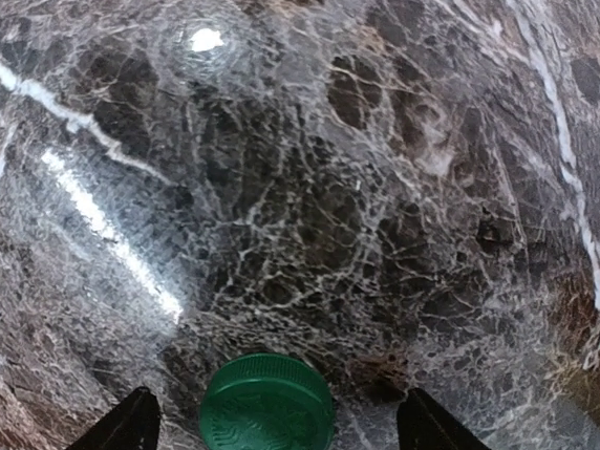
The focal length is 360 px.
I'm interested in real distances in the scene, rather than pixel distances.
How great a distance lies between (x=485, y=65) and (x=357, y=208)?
0.057 m

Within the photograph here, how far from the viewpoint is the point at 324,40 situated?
0.087 metres

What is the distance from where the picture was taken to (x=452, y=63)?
0.088 meters

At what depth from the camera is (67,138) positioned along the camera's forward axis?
89 millimetres

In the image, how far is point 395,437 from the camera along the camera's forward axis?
0.103m

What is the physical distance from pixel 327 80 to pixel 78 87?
73 millimetres

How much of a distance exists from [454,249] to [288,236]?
1.83 inches

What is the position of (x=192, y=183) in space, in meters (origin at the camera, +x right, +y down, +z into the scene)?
(-0.028, -0.011, 0.092)

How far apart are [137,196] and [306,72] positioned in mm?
57

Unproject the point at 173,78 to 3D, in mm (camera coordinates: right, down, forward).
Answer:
(-34, -40, 88)

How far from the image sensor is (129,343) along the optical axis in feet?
0.321

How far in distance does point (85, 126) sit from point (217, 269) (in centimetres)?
5.7

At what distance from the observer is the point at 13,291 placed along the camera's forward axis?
0.096 m

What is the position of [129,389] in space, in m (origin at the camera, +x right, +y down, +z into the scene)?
(-0.055, 0.054, 0.100)

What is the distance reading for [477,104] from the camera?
3.51 inches

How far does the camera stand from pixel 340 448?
0.340ft

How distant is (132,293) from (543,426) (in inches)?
6.25

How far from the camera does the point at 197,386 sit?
10.0 centimetres
